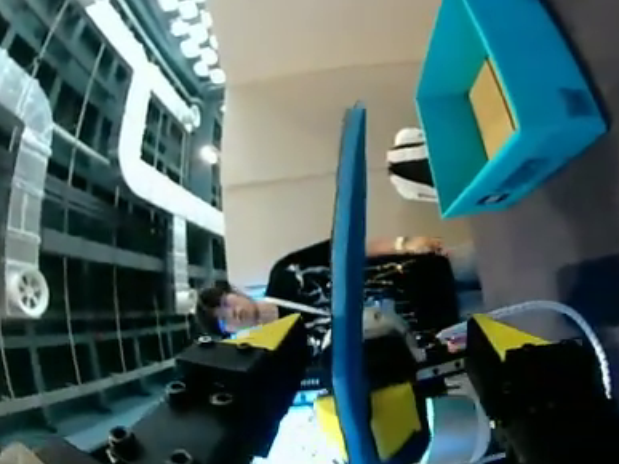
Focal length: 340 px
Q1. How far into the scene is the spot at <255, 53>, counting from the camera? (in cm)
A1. It's about 206.1 centimetres away.

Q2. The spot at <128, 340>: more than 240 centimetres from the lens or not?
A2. Yes

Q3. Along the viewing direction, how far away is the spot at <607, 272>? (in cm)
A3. 31.6 centimetres, roughly.

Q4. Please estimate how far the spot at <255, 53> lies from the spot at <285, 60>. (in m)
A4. They're about 0.222 metres apart.

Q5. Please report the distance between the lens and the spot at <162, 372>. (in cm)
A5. The depth is 602.6 centimetres.

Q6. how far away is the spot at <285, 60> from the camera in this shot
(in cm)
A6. 212.5 centimetres.

